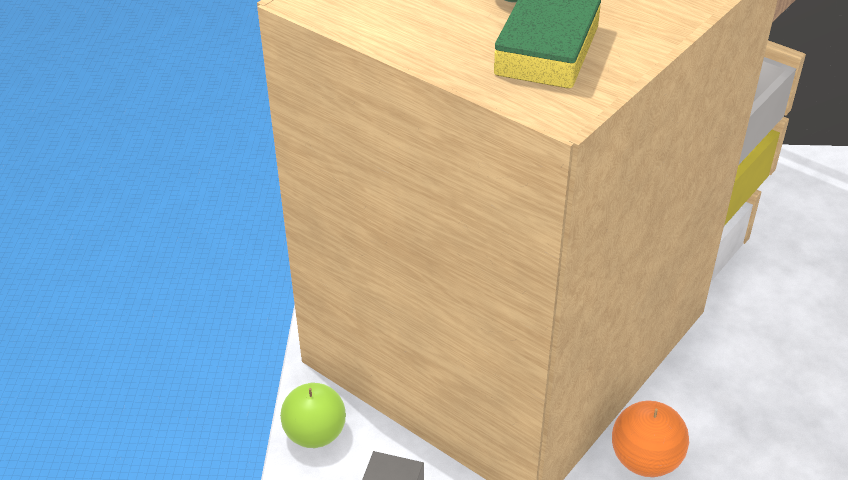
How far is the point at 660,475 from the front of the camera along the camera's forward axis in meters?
1.012

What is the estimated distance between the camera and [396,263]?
932 mm

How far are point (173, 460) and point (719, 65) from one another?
49.85 inches

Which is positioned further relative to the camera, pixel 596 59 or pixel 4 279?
pixel 4 279

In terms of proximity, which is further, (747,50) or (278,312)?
(278,312)

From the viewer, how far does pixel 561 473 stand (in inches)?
40.13

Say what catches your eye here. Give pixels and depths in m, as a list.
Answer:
- sponge (546, 40): 0.770 m

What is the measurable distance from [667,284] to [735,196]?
0.171 meters

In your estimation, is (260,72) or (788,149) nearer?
(788,149)

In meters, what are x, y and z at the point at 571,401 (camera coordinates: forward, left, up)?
(0.950, -0.128, -0.140)

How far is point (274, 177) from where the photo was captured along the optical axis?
2390 mm

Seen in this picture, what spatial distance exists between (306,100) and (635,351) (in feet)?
1.313

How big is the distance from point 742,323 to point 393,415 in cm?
39.4

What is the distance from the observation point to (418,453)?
105.7 cm

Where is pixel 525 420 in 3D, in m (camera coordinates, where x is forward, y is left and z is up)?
(0.937, -0.087, -0.154)

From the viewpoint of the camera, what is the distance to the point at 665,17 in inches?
33.20

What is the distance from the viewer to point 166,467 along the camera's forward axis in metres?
1.828

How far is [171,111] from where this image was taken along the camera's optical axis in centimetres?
257.4
